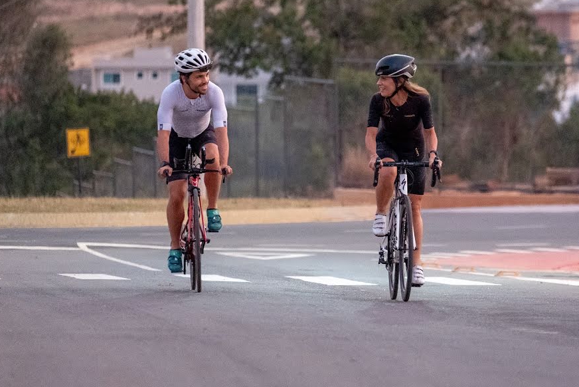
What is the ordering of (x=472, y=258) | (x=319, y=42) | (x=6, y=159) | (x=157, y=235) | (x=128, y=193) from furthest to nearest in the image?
(x=319, y=42), (x=128, y=193), (x=6, y=159), (x=157, y=235), (x=472, y=258)

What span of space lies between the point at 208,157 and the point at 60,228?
418 inches

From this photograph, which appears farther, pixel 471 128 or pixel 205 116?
pixel 471 128

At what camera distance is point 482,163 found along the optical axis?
30.9m

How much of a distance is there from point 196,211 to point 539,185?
20364mm

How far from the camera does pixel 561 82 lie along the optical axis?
30.9 metres

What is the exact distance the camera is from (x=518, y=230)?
73.2ft

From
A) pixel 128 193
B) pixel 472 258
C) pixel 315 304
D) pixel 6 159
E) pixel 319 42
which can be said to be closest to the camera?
pixel 315 304

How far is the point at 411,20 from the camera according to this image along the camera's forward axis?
52429 millimetres

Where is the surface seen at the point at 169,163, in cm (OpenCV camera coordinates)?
(-97, -24, 1150)

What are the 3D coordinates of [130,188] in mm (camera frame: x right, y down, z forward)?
(-4527, -142, 40509)

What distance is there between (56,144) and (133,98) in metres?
23.2

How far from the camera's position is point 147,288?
11.8m

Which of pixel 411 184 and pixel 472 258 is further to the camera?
pixel 472 258

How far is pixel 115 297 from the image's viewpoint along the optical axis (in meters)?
10.9

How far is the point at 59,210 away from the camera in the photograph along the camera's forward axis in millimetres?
23710

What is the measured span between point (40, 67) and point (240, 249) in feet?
58.1

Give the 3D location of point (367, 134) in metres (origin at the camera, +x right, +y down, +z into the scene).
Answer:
(0.61, -0.46, 11.06)

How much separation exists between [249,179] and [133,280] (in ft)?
63.7

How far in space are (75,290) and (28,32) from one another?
2221 centimetres

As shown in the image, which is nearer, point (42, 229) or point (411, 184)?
point (411, 184)

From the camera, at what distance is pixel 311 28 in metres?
52.1

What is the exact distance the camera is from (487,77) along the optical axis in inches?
1216
